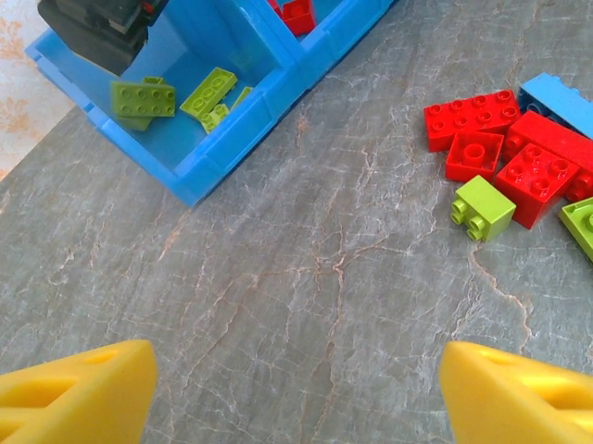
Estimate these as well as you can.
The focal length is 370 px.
Relative to the jaws, the side-to-side position of the long green brick @ (220,80) is 0.084m left.
The long green brick @ (220,80) lies ahead of the gripper tips, along the gripper axis, by 0.352m.
The end-effector-frame vertical offset from the gripper line to the long green brick @ (220,80) comes out to 0.039m up.
